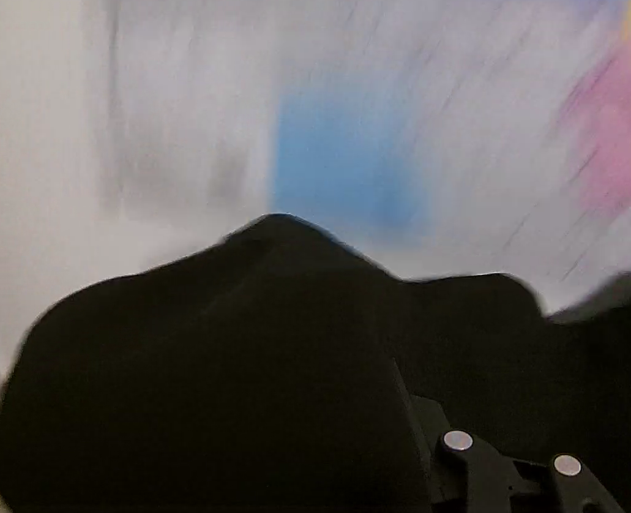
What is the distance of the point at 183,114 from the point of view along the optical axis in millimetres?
231

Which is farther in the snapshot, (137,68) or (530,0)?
(137,68)

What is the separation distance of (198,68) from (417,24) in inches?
5.19

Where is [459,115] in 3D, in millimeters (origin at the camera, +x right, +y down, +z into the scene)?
(83, -82, 196)

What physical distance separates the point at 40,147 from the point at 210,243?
19.3 cm

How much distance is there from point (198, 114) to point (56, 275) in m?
0.325

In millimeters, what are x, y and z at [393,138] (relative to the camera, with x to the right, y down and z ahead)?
(47, -71, 216)

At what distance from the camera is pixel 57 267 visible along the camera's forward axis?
1.265ft

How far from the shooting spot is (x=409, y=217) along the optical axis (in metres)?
0.248

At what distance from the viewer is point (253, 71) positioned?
20.3 centimetres

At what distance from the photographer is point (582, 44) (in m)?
0.142

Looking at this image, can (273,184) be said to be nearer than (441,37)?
No

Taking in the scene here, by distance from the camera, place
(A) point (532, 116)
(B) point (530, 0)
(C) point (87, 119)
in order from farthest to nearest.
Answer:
(C) point (87, 119)
(A) point (532, 116)
(B) point (530, 0)

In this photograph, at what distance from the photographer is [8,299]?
50.3 cm

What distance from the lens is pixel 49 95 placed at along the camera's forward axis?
9.07 inches

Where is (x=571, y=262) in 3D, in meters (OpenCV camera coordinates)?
(0.188, 0.003, 0.230)

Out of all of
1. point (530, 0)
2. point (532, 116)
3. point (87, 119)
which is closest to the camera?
point (530, 0)

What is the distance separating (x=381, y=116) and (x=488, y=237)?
0.362 feet

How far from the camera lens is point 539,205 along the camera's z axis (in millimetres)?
214

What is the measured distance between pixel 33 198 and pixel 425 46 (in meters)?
0.386

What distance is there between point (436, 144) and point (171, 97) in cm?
17.3

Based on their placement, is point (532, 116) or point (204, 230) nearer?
point (532, 116)

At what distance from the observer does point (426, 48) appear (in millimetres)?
174
